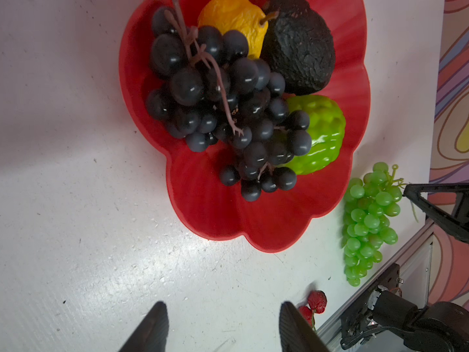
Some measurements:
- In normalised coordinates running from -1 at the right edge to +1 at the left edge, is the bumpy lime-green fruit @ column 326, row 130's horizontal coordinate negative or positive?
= negative
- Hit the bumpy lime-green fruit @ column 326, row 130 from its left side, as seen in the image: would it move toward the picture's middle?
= no
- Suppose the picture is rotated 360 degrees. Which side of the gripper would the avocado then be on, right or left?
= right
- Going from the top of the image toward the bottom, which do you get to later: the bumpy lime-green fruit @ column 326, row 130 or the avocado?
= the bumpy lime-green fruit
